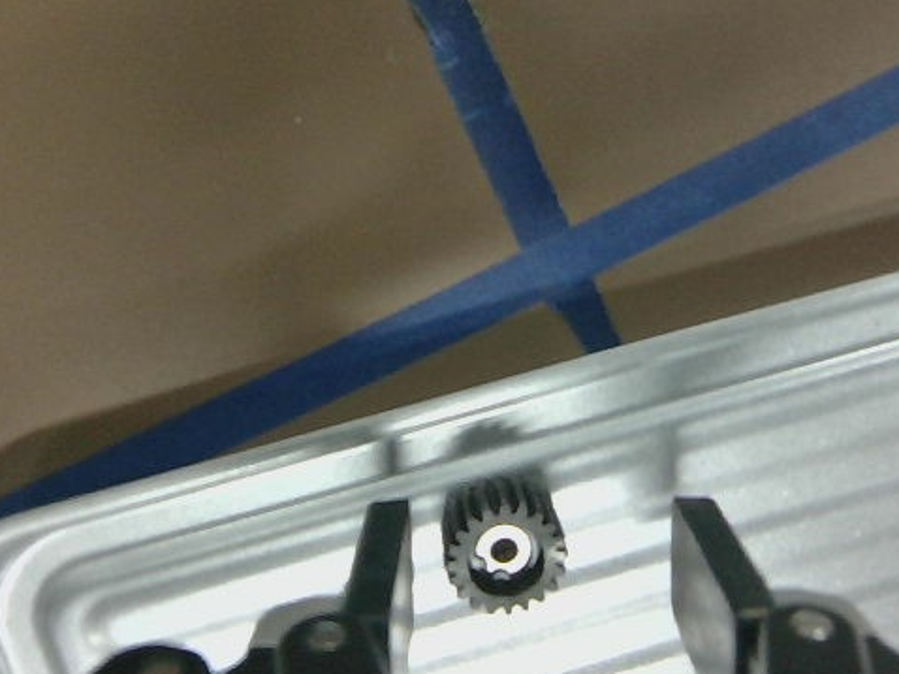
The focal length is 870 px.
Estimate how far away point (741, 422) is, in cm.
16.6
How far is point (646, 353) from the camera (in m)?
0.162
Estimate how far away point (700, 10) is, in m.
0.159
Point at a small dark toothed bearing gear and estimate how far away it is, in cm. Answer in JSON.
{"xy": [503, 537], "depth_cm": 15.3}
